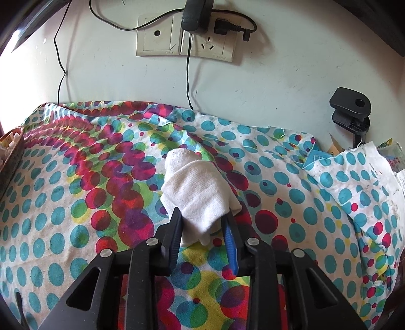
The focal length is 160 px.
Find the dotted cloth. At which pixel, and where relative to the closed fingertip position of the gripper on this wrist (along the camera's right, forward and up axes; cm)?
(76,203), offset (-14.5, 0.4, 0.1)

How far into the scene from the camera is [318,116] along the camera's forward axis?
8.91 inches

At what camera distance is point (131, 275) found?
50mm

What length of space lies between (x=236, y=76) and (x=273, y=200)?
0.201m

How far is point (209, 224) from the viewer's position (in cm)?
10.7

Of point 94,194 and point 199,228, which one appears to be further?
point 94,194

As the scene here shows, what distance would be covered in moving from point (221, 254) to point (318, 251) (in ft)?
0.386

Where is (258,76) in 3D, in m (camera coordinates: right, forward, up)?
(0.096, 0.211, 0.159)

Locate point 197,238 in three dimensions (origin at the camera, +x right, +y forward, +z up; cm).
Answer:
(-0.3, 11.4, -5.2)

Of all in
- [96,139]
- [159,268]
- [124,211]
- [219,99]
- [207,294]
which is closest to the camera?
[159,268]

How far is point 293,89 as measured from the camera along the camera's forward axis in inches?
8.23

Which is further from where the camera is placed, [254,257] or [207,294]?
[207,294]

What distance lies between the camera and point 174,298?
3.60 inches

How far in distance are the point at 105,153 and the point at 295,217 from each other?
26.6 centimetres

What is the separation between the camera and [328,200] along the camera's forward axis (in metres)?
0.178

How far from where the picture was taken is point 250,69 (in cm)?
20.5

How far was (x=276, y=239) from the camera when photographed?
13.6 cm

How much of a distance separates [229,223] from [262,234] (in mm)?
68
